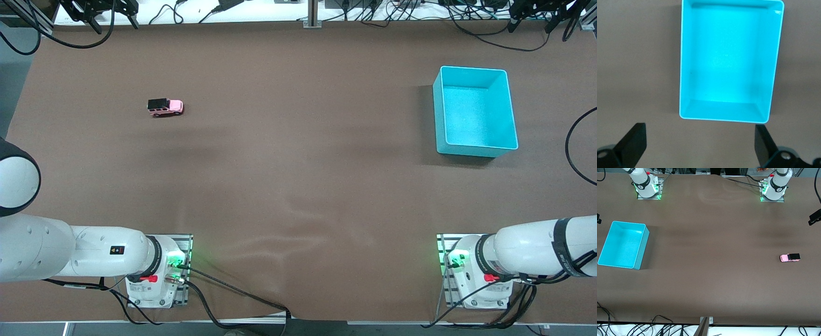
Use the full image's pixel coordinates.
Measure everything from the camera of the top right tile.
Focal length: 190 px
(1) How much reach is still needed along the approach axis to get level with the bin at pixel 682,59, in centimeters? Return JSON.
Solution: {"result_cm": 30.7}
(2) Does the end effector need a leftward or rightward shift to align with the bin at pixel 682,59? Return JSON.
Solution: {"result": "left"}
